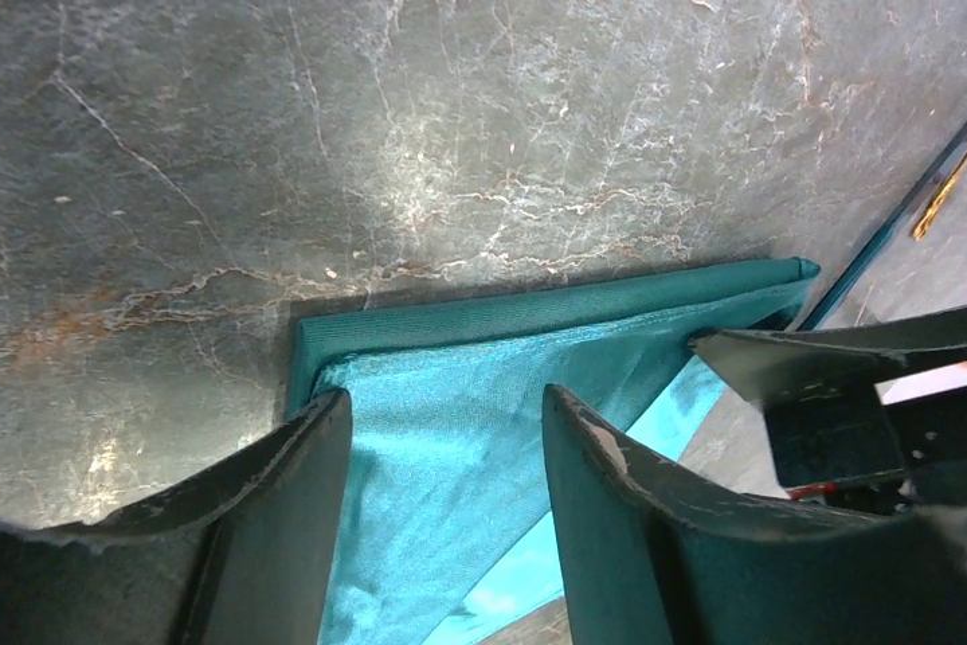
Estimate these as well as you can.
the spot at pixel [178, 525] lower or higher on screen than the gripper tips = lower
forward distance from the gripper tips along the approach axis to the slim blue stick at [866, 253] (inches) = 6.1
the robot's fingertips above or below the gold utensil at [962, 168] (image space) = below
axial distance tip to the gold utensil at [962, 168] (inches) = 7.7
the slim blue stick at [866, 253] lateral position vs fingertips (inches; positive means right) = 9.4
